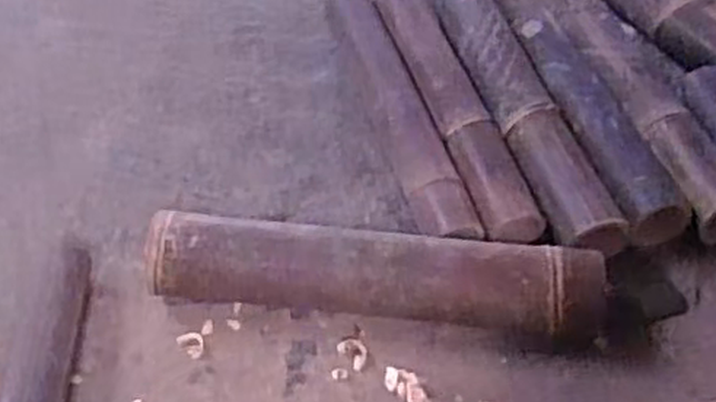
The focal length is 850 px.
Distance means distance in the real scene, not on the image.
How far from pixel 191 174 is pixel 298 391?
262 millimetres

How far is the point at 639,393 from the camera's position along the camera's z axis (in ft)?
2.237

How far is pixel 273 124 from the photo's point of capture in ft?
2.937

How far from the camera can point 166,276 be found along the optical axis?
71.9 centimetres

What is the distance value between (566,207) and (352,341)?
0.727ft

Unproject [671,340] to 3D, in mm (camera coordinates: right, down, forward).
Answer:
(265, 118, 719)

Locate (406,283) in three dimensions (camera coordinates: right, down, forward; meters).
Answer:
(0.039, 0.067, 0.694)

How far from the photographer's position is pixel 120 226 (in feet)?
2.644

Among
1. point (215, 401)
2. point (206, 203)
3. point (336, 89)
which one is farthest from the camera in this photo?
point (336, 89)

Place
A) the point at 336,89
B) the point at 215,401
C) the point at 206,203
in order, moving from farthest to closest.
the point at 336,89 → the point at 206,203 → the point at 215,401

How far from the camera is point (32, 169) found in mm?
849

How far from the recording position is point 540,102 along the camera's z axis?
0.826m

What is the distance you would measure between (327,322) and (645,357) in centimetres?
26.9

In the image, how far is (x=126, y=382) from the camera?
709 mm

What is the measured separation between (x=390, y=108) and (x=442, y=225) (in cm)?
15.4

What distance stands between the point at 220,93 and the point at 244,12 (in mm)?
142

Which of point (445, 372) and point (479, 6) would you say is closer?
point (445, 372)

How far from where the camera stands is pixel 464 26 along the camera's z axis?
36.59 inches

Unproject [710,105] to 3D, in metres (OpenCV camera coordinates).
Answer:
(0.345, -0.093, 0.826)

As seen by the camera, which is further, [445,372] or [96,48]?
[96,48]

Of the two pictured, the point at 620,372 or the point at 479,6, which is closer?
the point at 620,372

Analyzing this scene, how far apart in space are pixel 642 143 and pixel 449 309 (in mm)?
263

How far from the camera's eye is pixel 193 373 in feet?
2.339
